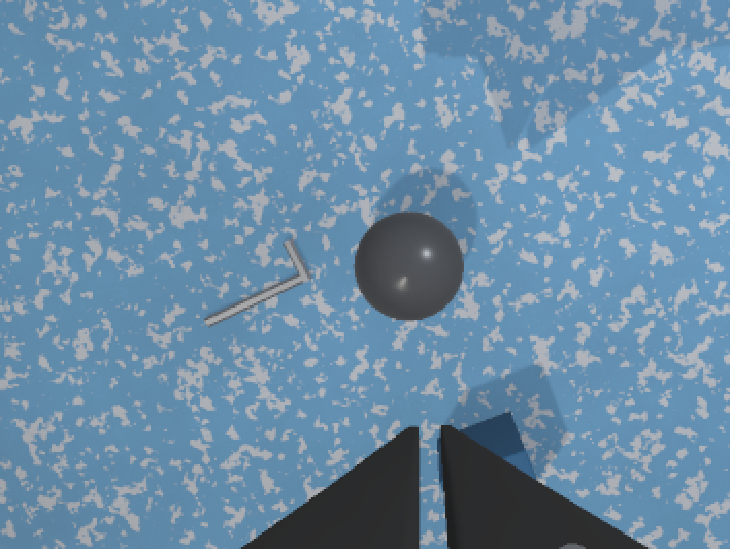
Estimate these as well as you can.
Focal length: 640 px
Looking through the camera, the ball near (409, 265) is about 21.4 centimetres away.
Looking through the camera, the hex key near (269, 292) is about 25.6 centimetres away.
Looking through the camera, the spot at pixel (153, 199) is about 25.9 centimetres away.
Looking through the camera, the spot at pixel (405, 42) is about 24.1 centimetres away.
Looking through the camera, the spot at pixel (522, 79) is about 23.9 centimetres away.
